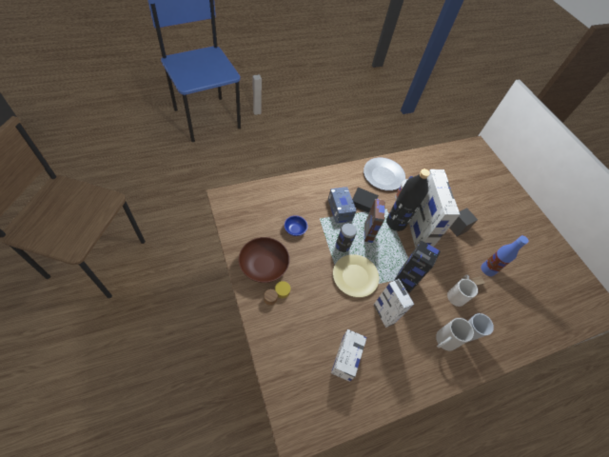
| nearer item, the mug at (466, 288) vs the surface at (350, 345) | The surface at (350, 345). |
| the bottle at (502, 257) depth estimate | 1.34 m. |
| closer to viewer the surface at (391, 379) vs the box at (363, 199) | The surface at (391, 379). |
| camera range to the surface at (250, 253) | 1.37 m. |
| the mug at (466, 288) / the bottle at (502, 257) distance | 0.17 m. |
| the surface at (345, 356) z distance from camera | 1.14 m. |
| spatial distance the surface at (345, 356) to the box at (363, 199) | 0.66 m. |
